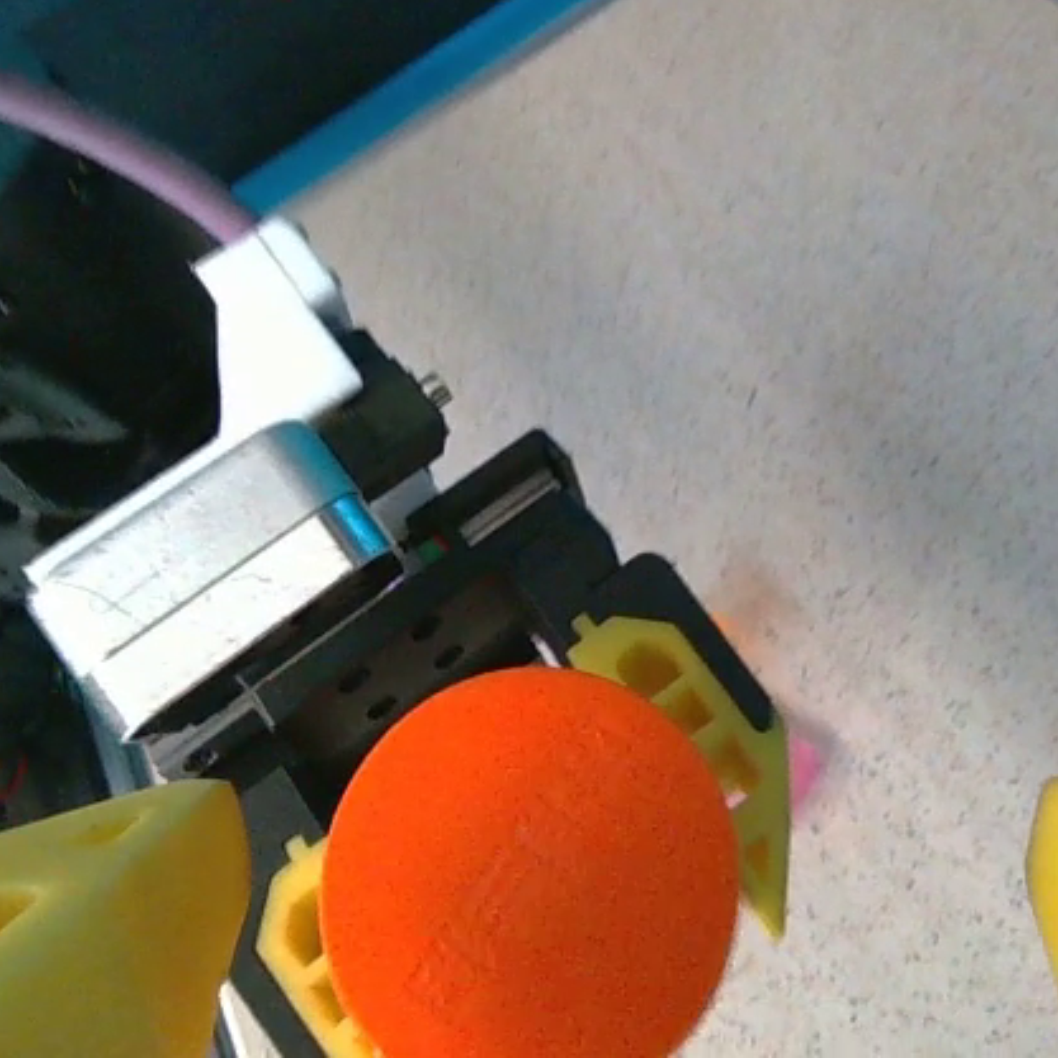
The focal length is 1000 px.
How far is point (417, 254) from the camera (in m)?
0.66
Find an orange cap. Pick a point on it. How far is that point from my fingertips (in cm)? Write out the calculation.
Where the fingertips would meet: pixel (635, 828), depth: about 9.3 cm
Orange cap: pixel (529, 894), depth: about 11.3 cm
Ahead = object depth - fingertip depth = 11.3 - 9.3 = 2.0 cm
Right of the fingertips: about -1.2 cm
Down from the fingertips: about 1.5 cm
Straight-line distance = sqrt(ahead^2 + right^2 + down^2) = sqrt(2.0^2 + (-1.2)^2 + 1.5^2) = 2.8 cm
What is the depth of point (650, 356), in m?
0.57
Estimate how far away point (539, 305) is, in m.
0.61
